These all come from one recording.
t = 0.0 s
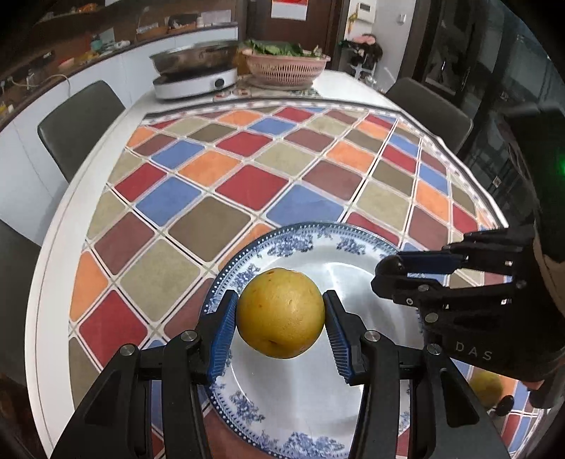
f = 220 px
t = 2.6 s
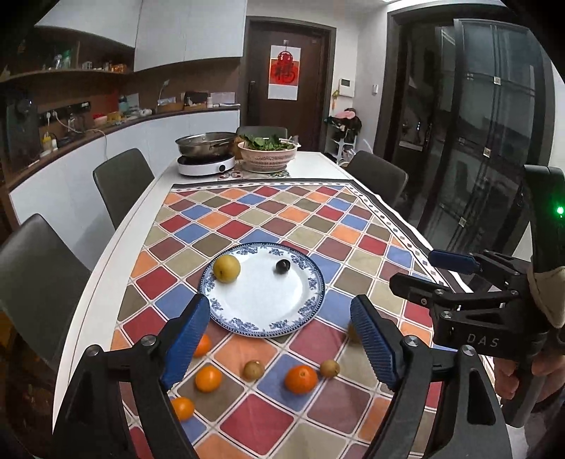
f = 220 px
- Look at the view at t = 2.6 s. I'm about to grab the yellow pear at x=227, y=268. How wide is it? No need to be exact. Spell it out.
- Forty-nine millimetres
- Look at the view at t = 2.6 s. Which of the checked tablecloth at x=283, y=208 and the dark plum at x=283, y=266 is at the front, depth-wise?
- The dark plum
